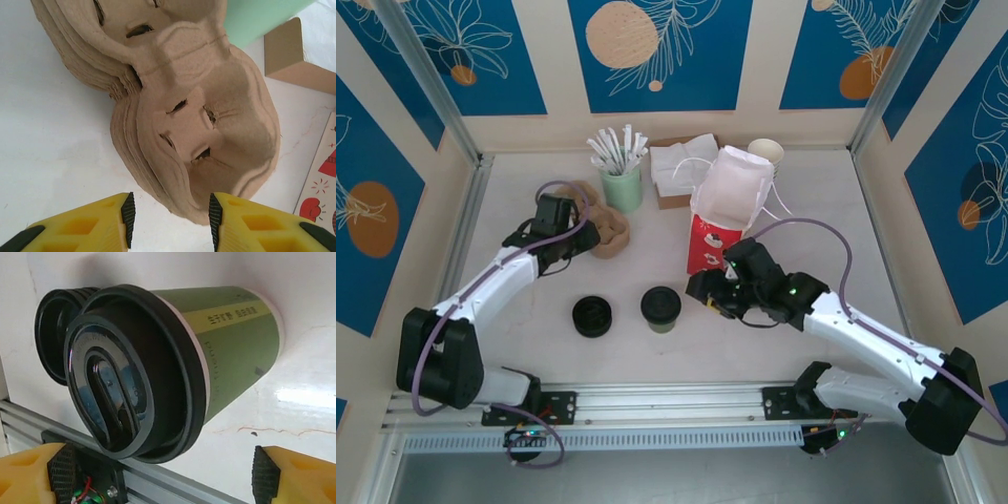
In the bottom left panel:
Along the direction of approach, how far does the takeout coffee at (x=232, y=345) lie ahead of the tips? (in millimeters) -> about 81 mm
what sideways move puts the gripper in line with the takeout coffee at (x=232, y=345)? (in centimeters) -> right 3.3 cm
